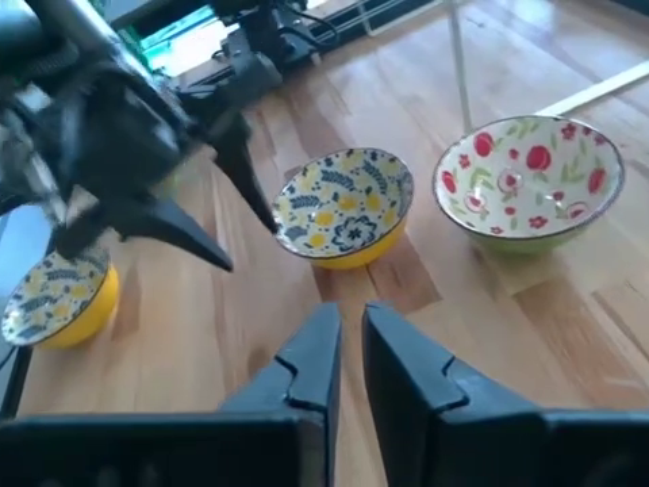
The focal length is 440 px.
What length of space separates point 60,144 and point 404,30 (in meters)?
0.52

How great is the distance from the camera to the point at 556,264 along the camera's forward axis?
321mm

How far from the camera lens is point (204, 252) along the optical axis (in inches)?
12.26

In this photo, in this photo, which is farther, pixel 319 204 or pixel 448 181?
pixel 319 204

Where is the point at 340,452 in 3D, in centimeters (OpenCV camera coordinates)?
(1.0, 13.8, 28.8)

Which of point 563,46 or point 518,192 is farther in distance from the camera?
point 563,46

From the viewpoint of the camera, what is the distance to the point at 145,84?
0.817ft

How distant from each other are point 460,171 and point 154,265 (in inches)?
12.92

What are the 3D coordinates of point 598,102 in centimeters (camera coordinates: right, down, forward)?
(25.0, -12.9, 40.4)

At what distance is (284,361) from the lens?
7.2 cm

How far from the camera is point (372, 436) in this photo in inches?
11.32

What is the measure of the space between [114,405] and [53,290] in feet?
0.54

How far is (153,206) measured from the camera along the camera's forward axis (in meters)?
0.29

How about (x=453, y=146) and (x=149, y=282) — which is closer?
(x=453, y=146)

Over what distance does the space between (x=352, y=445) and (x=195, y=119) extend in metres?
0.23

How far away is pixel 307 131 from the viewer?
536 millimetres

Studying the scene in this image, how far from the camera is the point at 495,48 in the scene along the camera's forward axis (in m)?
0.51

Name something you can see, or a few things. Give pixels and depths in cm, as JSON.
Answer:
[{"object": "blue-and-yellow patterned mini bowl", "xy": [345, 203], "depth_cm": 39.8}]
